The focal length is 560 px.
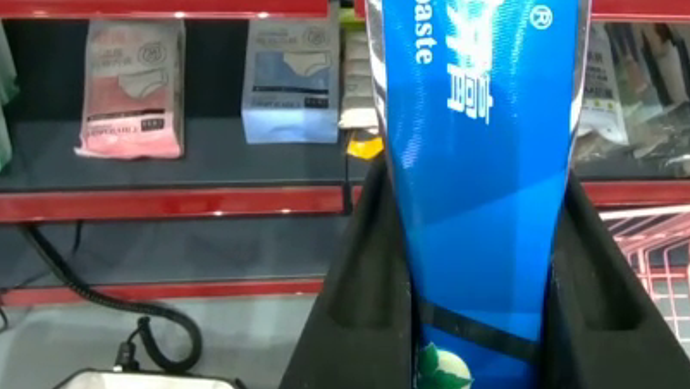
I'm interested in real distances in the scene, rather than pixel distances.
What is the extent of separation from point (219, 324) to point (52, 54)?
60.6cm

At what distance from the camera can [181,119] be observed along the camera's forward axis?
74.3cm

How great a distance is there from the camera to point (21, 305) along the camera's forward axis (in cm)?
119.0

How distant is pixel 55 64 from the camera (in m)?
0.783

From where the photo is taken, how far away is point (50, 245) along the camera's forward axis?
43.26 inches

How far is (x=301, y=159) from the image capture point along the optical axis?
740mm

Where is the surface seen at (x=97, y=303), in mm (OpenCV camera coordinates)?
(-480, 215, 1179)

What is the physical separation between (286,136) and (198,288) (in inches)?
19.28

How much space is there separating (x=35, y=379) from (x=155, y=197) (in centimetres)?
65.1

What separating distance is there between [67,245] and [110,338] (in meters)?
0.204

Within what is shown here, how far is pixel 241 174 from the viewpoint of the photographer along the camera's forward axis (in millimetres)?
738

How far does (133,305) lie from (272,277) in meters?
0.280

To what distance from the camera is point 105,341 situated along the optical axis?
117.0 centimetres

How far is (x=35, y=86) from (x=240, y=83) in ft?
0.846

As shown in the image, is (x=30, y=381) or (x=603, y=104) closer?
(x=603, y=104)

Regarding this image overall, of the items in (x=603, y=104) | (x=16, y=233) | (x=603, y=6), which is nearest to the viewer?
(x=603, y=6)

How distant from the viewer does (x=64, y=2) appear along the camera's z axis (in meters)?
0.358

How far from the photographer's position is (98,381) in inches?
39.57

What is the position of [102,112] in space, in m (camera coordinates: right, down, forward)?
(-0.293, -0.100, 0.728)

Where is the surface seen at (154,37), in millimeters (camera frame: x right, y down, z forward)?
(-244, -205, 761)

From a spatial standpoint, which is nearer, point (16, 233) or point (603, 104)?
point (603, 104)

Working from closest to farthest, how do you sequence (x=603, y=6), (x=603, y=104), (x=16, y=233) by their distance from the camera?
(x=603, y=6)
(x=603, y=104)
(x=16, y=233)
